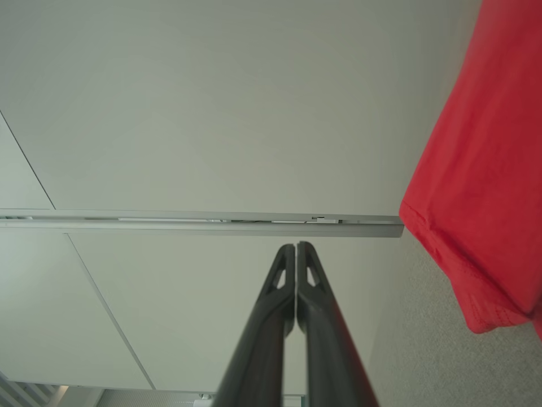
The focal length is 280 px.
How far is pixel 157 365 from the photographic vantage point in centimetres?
116.2

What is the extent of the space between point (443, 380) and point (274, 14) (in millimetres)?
650

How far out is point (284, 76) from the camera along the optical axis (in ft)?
2.019

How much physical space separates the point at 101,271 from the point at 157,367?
534mm

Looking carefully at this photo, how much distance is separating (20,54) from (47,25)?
0.100m

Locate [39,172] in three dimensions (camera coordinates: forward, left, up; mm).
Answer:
(782, 618, 82)

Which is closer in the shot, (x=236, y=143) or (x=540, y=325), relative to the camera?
(x=540, y=325)

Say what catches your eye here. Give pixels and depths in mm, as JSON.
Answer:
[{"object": "garment", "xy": [530, 163], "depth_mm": 122}]

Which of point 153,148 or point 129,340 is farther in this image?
point 129,340

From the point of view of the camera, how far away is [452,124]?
0.190m

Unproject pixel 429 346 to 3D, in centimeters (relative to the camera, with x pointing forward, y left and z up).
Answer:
(29.0, -18.1, -16.3)

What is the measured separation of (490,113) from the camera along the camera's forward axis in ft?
0.512

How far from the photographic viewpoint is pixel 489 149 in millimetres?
155

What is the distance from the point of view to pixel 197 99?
0.656 metres

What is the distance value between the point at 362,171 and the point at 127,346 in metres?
1.126

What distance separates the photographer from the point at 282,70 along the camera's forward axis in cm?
60.9

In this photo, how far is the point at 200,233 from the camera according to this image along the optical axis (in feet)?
2.726

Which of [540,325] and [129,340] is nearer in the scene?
[540,325]
